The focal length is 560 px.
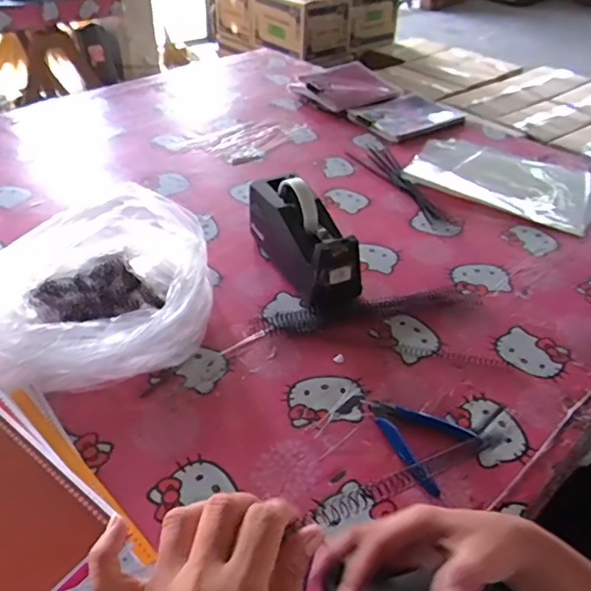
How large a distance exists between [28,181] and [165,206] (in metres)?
0.413

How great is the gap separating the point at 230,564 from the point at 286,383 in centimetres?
38.8

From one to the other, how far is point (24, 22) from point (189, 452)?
1949mm

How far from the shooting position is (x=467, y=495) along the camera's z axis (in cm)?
53.7

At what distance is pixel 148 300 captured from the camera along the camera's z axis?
2.383 feet

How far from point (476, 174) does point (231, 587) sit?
0.904 metres

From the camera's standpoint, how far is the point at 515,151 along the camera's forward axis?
1.109m

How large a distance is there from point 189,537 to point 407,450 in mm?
341

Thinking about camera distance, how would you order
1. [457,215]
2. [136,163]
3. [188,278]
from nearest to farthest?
[188,278]
[457,215]
[136,163]

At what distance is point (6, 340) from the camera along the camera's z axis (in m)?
0.599

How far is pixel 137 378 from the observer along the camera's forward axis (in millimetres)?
632

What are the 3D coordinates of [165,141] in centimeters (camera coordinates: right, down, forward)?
(-25.2, -29.8, 108.8)

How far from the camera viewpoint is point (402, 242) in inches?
33.81

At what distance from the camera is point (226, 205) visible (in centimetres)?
92.1

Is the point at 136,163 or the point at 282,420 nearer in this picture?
the point at 282,420

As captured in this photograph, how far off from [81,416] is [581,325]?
61.3 cm

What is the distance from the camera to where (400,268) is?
0.817 meters

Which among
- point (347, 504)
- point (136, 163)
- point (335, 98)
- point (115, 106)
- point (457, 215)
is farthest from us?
point (335, 98)

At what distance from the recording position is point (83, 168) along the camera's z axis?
1.030 meters

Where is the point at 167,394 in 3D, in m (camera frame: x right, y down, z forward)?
(-0.141, 0.109, 0.618)

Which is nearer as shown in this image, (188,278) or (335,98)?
(188,278)

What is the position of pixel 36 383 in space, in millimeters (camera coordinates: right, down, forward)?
(-277, 94, 599)

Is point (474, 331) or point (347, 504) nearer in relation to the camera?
point (347, 504)
